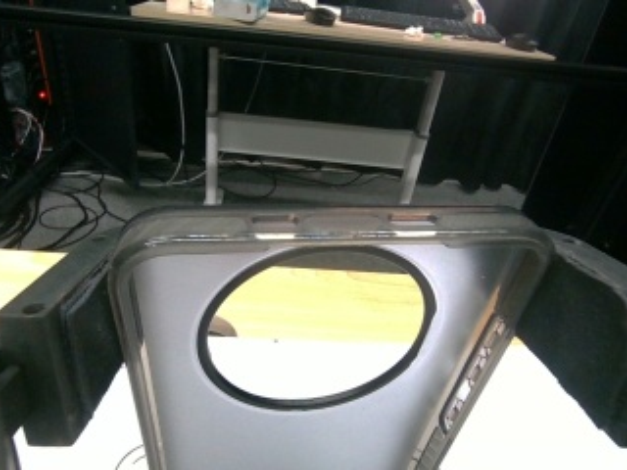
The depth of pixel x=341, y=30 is 102.9 cm.
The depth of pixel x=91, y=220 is 152.2 cm.
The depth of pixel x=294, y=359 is 26.1 cm.
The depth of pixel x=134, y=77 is 143.4 cm.
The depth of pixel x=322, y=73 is 152.4 cm.
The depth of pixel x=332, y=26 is 106.1 cm.
